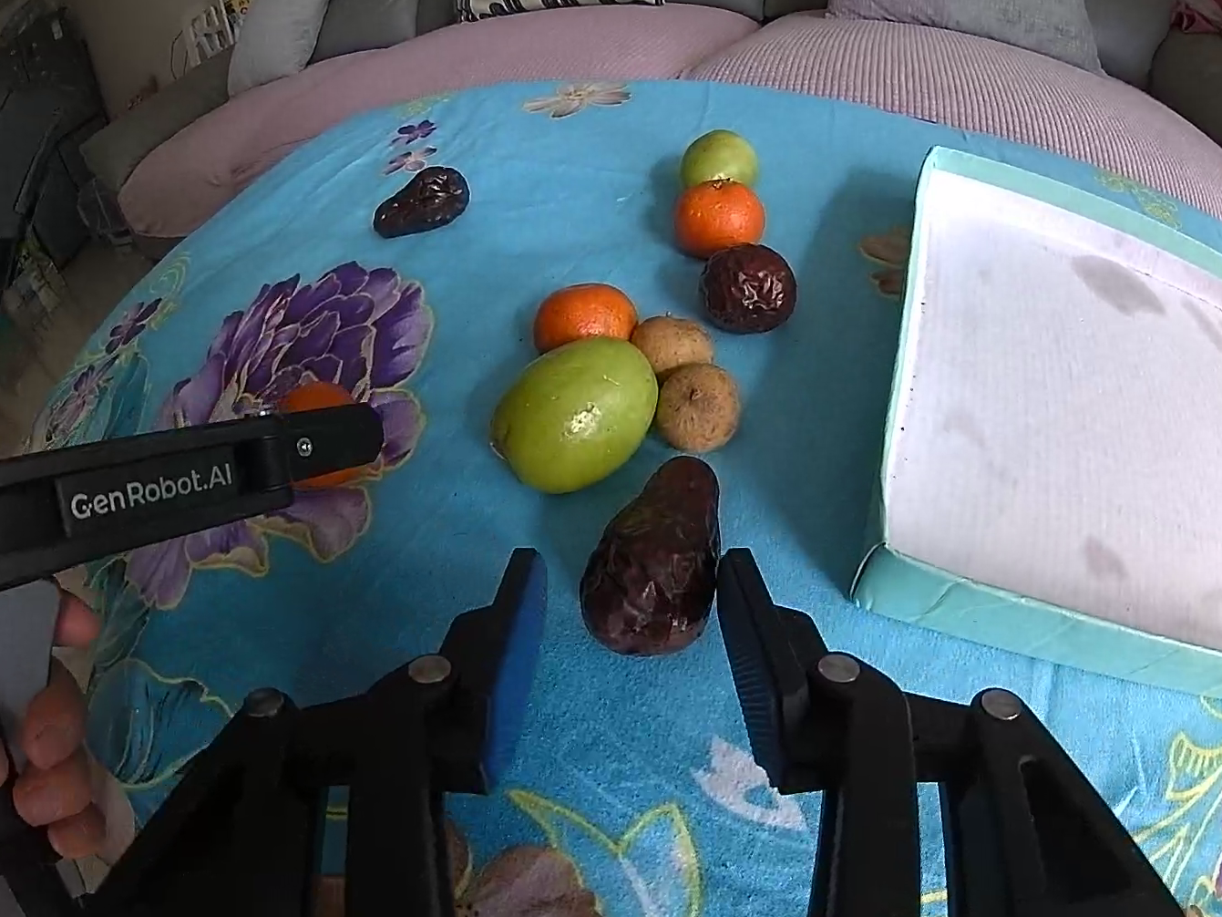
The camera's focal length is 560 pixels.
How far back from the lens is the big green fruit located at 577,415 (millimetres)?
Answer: around 144 mm
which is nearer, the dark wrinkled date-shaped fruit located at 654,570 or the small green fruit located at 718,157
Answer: the dark wrinkled date-shaped fruit
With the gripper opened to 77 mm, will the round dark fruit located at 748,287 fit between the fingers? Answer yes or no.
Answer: yes
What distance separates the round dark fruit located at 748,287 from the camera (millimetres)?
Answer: around 178 mm
